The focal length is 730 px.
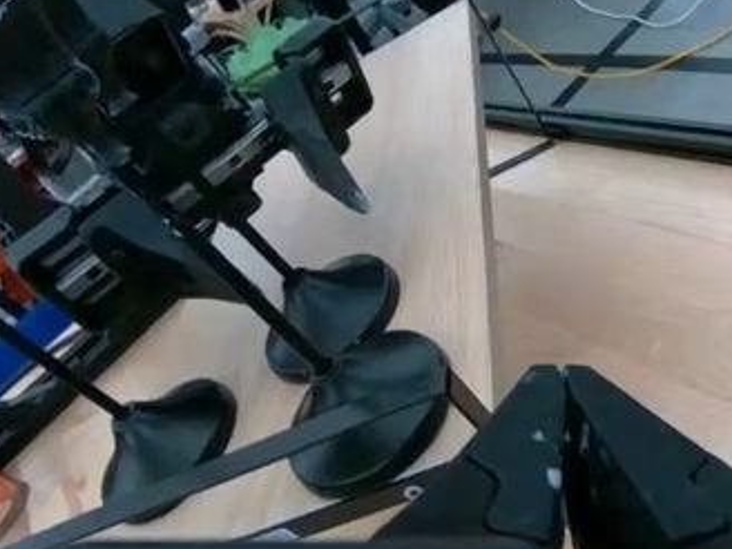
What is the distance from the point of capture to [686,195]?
459 millimetres

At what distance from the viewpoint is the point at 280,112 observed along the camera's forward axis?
0.341 meters

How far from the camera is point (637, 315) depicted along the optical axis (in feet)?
1.365

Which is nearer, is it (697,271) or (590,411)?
(590,411)

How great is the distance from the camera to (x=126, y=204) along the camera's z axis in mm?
326

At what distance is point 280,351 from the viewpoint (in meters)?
0.329

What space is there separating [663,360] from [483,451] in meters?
0.346

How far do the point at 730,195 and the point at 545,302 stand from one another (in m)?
0.139

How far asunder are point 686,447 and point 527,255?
0.460 meters

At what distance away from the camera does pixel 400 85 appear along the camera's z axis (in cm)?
48.7

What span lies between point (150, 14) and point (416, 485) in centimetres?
21.8

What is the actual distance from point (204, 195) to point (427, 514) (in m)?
0.301

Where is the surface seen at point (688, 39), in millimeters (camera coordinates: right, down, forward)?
(1039, -764, 2188)

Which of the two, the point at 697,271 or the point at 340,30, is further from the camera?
the point at 697,271

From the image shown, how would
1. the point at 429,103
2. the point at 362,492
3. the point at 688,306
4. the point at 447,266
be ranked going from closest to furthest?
the point at 362,492 < the point at 447,266 < the point at 688,306 < the point at 429,103

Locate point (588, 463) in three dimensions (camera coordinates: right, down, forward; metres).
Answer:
(0.025, 0.021, 0.079)

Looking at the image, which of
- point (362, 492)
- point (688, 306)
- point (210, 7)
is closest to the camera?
point (362, 492)

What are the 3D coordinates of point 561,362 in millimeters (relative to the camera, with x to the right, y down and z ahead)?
(120, 54, 430)

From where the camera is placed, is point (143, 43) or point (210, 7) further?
point (210, 7)

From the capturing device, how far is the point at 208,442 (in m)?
0.314

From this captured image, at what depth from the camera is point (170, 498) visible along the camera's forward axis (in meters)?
0.253

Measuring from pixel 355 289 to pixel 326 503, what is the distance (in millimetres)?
98

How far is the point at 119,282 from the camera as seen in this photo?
352mm
